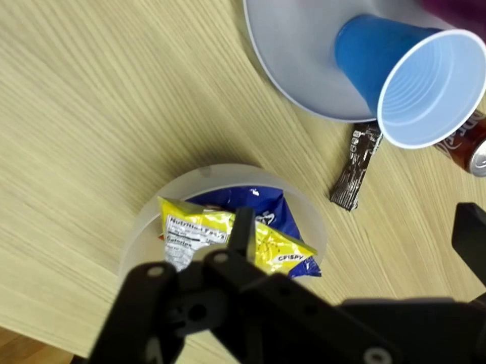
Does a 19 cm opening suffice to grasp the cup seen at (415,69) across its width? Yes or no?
yes

